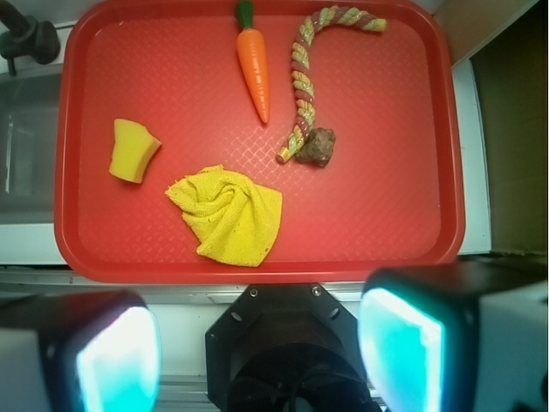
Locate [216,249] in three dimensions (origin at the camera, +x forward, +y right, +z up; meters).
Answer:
(0.266, -0.041, -0.037)

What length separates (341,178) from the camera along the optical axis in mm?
291

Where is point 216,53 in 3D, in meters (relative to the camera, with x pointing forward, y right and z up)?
(0.298, -0.047, 0.168)

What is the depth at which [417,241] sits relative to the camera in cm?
28.9

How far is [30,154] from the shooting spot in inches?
11.76

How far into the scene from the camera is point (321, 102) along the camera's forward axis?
11.66 inches

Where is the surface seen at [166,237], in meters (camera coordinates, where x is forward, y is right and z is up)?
(0.285, -0.095, -0.027)

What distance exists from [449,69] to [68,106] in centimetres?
41.2

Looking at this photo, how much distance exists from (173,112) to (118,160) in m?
0.078

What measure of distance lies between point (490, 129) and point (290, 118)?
0.762ft

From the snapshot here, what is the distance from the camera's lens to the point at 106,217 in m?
0.286

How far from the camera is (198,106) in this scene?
293 mm

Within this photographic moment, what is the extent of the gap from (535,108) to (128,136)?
1.303ft

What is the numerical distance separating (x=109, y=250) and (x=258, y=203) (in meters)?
0.161

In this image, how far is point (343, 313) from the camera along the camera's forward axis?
259 mm

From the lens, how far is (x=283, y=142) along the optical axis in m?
0.292

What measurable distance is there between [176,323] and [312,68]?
0.991ft

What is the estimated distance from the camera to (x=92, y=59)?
29.7 cm
